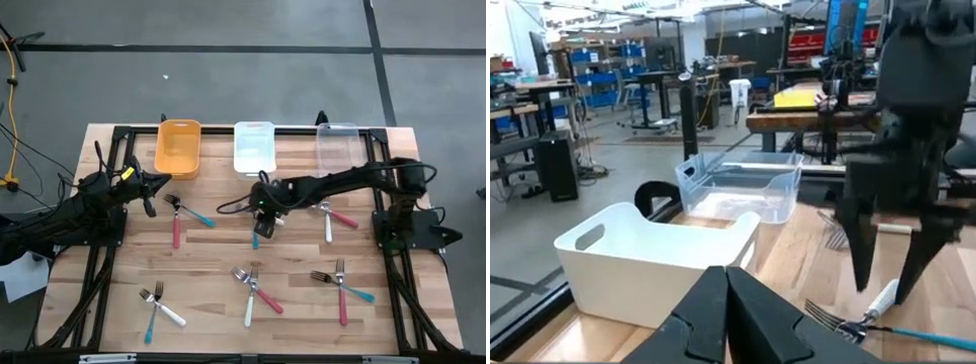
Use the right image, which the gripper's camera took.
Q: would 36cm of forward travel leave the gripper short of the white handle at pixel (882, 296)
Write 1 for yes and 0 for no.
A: 0
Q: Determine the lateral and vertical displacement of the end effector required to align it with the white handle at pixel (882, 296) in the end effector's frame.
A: Along its own axes, the gripper should go toward the white handle at pixel (882, 296) by 18.7cm to the right and 15.9cm down.
